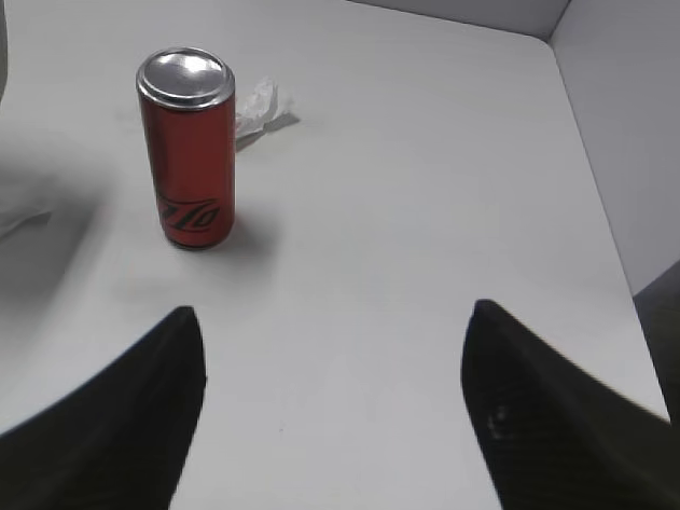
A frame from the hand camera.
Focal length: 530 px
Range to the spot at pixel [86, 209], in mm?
It's roughly 404 millimetres from the lens.
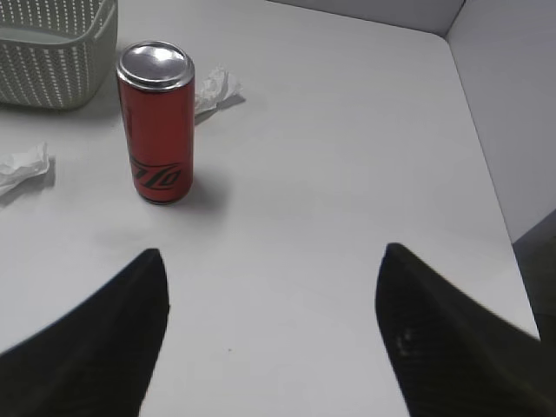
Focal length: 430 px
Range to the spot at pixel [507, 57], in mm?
It's roughly 502 millimetres from the lens.
